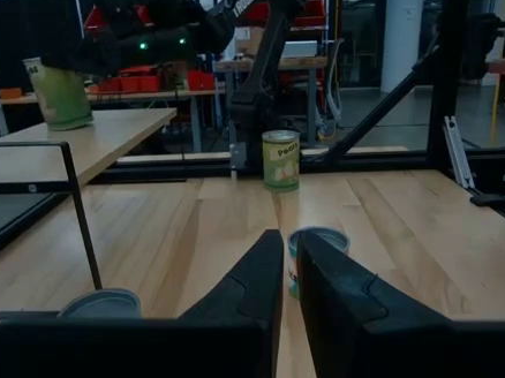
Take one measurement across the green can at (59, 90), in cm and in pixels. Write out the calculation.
Actual size ≈ 6.6 cm
Endpoints: (36, 99), (82, 82)
Size in the image = sqrt((82 - 36)^2 + (99 - 82)^2) = 49 px
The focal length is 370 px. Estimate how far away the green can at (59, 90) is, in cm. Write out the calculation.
Depth = focal length * actual size / size in the image = 370 * 6.6 / 49 = 49.8 cm
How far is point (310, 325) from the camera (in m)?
0.090
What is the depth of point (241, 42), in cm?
270.7
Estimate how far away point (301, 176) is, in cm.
75.4
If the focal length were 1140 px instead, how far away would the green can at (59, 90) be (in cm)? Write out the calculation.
Depth = focal length * actual size / size in the image = 1140 * 6.6 / 49 = 153.6 cm
